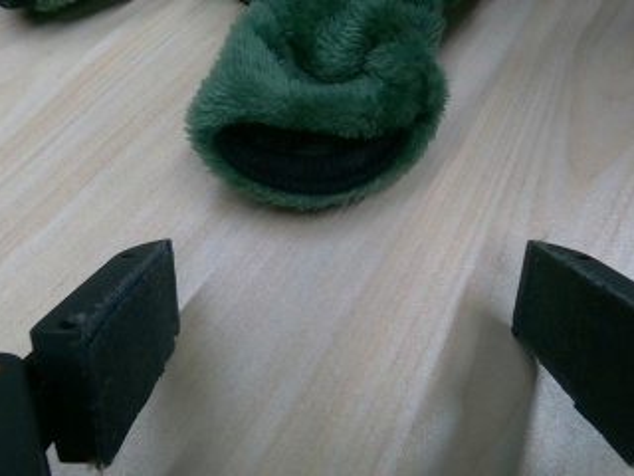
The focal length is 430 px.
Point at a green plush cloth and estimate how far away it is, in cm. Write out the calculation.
Position in the image: (316, 108)
Endpoints: (193, 105), (442, 105)
Span in pixels = 442 - 193 = 249 px
Actual span ≈ 6.3 cm
Distance from the camera = focal length · actual span / span in pixels = 430 · 6.3 / 249 = 10.9 cm
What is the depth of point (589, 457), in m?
0.09
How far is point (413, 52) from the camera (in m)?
0.11
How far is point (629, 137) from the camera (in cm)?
13.1
